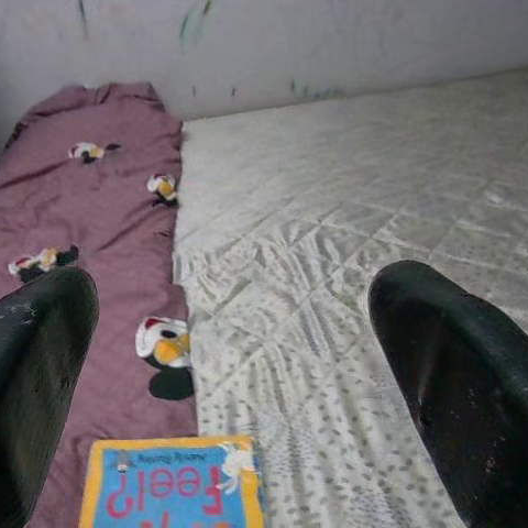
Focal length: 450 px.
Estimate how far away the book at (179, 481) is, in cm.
42.9
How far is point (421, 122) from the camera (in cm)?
113.2
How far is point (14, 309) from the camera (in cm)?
7.4
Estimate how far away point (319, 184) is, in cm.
92.7
